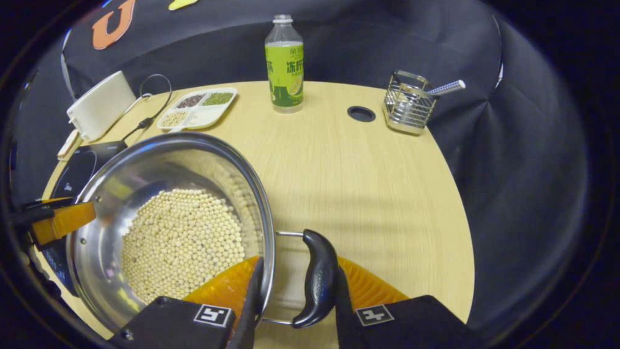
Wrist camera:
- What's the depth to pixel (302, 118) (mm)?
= 354
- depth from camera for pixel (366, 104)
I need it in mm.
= 406
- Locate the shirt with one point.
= not in the image
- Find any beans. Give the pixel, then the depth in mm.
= (181, 240), 173 millimetres
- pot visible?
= yep
